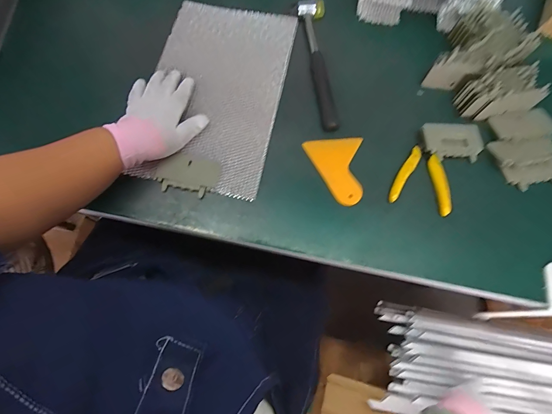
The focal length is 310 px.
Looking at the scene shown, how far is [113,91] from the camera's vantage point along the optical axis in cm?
86.5

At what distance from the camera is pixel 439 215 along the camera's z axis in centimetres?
42.6

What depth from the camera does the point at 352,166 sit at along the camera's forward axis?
1.461 feet

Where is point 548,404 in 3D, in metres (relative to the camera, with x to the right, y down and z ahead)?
(0.439, 0.319, 0.504)

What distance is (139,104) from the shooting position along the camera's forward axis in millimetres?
417

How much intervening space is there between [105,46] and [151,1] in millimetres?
168

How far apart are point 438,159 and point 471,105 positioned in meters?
0.10

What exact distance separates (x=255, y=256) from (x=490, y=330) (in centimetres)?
40.8

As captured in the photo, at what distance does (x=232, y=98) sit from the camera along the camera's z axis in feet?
1.57

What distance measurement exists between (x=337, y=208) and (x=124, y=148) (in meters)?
0.29

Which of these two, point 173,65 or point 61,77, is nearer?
point 173,65

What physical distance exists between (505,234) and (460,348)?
20.0 cm

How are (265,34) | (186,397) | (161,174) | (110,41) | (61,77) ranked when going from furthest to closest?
(61,77) → (110,41) → (265,34) → (161,174) → (186,397)

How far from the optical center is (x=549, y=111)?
1.601 ft

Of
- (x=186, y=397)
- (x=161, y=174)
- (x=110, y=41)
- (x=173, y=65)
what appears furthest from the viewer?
(x=110, y=41)

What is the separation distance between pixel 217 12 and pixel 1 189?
43.1cm

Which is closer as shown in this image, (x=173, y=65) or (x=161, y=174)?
(x=161, y=174)

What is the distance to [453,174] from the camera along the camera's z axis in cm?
52.1

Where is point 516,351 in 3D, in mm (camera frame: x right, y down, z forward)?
(393, 238, 511)

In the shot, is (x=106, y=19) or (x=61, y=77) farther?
(x=61, y=77)

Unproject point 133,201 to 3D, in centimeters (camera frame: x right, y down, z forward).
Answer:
(-19.1, -0.7, 40.2)

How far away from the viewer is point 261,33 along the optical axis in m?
0.53

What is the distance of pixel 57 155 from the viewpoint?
0.33 m
